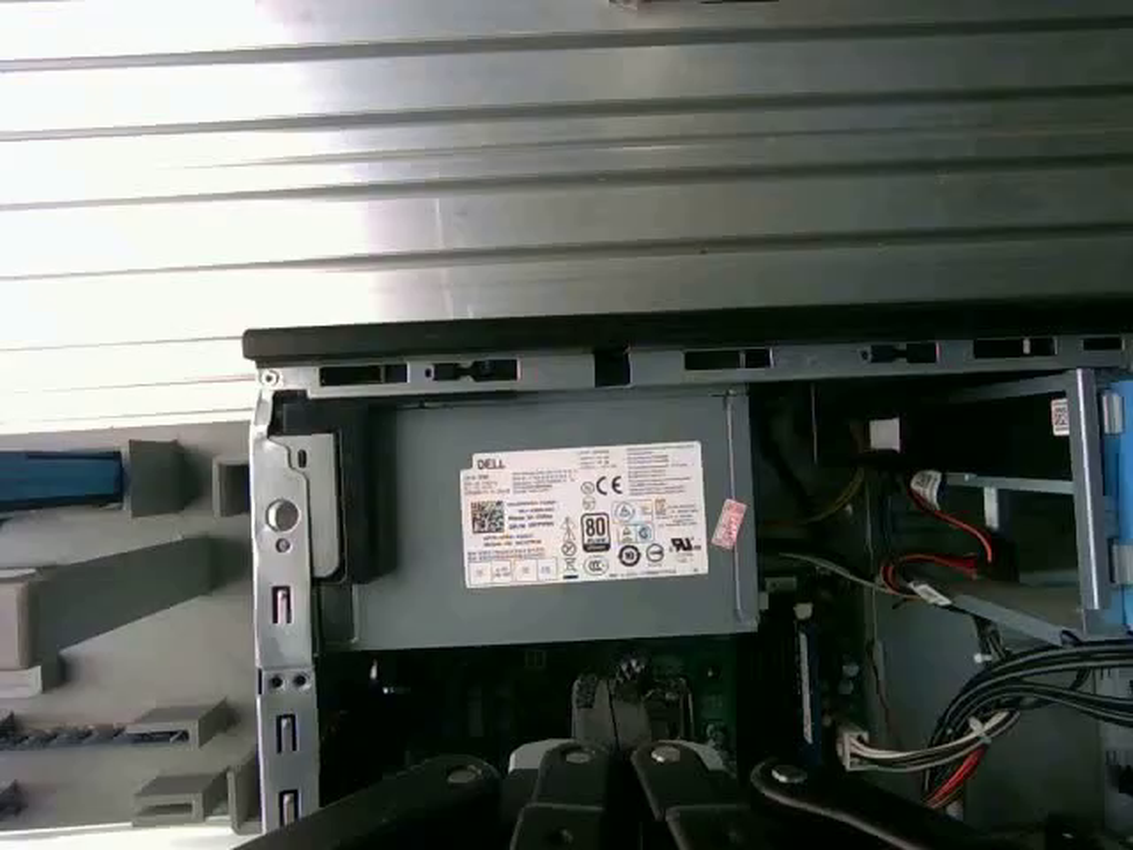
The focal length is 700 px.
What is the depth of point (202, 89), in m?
0.38
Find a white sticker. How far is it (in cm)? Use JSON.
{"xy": [569, 512], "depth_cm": 22.1}
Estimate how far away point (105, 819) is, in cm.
35.9
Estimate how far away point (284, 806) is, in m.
0.20
